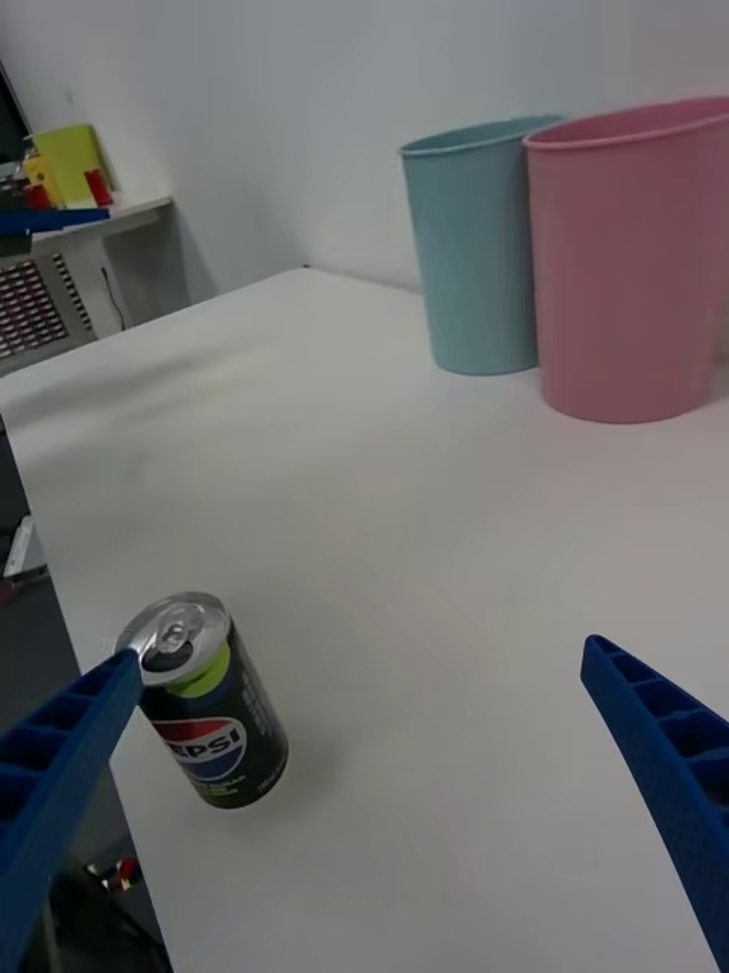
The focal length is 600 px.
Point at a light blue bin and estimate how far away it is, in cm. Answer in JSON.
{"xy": [470, 207], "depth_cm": 53.8}
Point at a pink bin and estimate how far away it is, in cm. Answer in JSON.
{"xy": [631, 240], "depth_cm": 42.6}
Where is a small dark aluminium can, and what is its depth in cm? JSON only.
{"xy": [198, 680], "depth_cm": 24.6}
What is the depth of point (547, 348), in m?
0.53
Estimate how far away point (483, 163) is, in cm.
51.2
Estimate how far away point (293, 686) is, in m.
0.35
